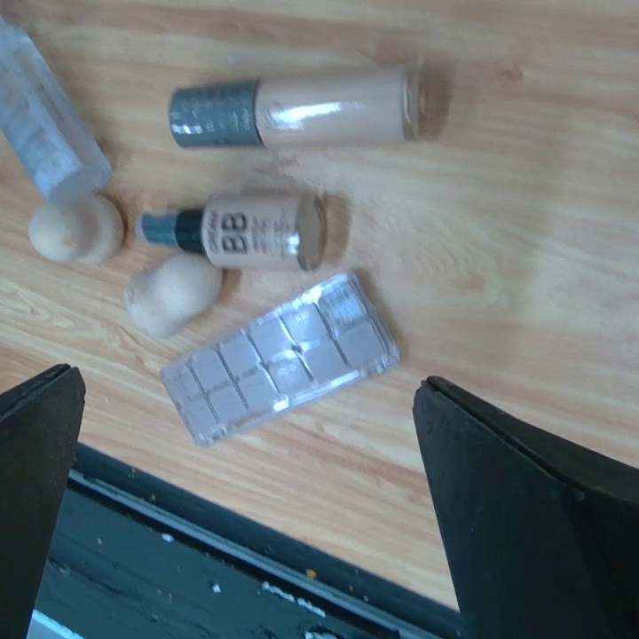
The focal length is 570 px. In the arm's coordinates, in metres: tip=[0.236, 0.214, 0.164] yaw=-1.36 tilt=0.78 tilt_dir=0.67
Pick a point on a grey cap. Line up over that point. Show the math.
Grey cap: at (209, 109)
Spot straight below the gripper: (368, 299)
Gap right in the picture: about -0.071 m
Gap up in the picture: about 0.090 m
Picture right, in the arm's axes = (cos(yaw), sin(yaw)) = (cos(-1.36), sin(-1.36)) = (0.209, -0.978)
Picture up, in the arm's axes = (-sin(yaw), cos(yaw)) = (0.978, 0.209)
Move = gap right * picture right + gap up * picture up = -0.071 * (0.209, -0.978) + 0.090 * (0.978, 0.209) = (0.073, 0.088) m
New position = tip + move = (0.236, 0.214) + (0.073, 0.088) = (0.309, 0.302) m
Length of the move = sqrt(0.073^2 + 0.088^2) = 0.114 m
Already lined up (within 0.02 m)? 0.114 >= 0.02, so no
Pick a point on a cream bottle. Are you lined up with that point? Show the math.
Cream bottle: at (253, 232)
Spot straight below the gripper: (368, 299)
Gap right in the picture: about -0.048 m
Gap up in the picture: about 0.034 m
Picture right, in the arm's axes = (cos(yaw), sin(yaw)) = (cos(-1.36), sin(-1.36)) = (0.209, -0.978)
Picture up, in the arm's axes = (-sin(yaw), cos(yaw)) = (0.978, 0.209)
Move = gap right * picture right + gap up * picture up = -0.048 * (0.209, -0.978) + 0.034 * (0.978, 0.209) = (0.023, 0.054) m
New position = tip + move = (0.236, 0.214) + (0.023, 0.054) = (0.259, 0.268) m
Length of the move = sqrt(0.023^2 + 0.054^2) = 0.059 m
Lined up (within 0.02 m)? 0.059 >= 0.02, so no
